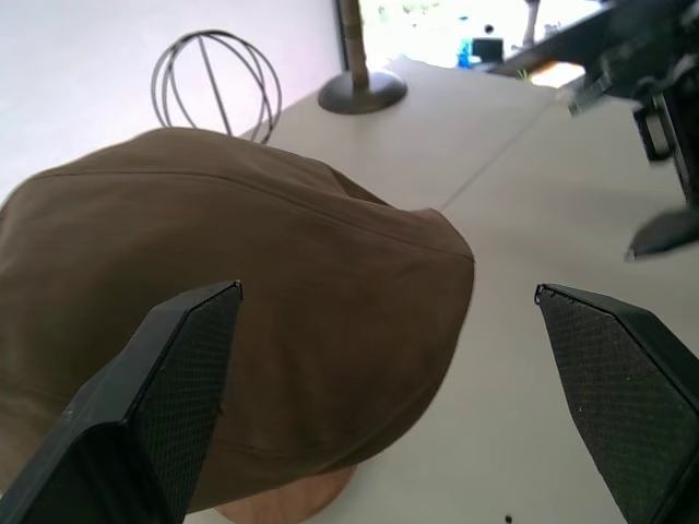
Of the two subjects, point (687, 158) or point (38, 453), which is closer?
point (38, 453)

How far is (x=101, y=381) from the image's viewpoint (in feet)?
0.210

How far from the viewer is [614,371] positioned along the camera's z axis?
0.077 metres

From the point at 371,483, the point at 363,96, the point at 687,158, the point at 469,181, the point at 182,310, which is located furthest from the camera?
the point at 363,96

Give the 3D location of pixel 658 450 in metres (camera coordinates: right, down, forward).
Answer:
(0.048, 0.029, 0.066)

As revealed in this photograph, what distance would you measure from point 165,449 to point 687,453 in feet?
0.252

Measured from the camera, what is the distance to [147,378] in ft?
0.207

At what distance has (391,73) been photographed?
79.5 centimetres

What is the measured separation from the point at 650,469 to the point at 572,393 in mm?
25

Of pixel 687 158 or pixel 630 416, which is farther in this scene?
pixel 687 158

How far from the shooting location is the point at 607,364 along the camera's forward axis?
79mm

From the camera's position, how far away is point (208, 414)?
0.272 feet

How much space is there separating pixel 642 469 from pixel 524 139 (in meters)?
0.604

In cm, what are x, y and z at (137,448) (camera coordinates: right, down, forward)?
(-3.0, 2.6, 6.0)

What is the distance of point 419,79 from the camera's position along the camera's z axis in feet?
2.567

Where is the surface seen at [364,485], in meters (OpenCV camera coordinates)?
(0.010, 0.158, 0.305)

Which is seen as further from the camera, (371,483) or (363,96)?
(363,96)

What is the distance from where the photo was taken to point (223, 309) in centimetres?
9.0

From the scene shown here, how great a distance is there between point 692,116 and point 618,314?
17.7 cm

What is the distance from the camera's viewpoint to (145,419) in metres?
0.062

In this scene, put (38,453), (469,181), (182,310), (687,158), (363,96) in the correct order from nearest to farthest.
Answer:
1. (38,453)
2. (182,310)
3. (687,158)
4. (469,181)
5. (363,96)

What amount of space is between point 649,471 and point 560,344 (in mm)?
32
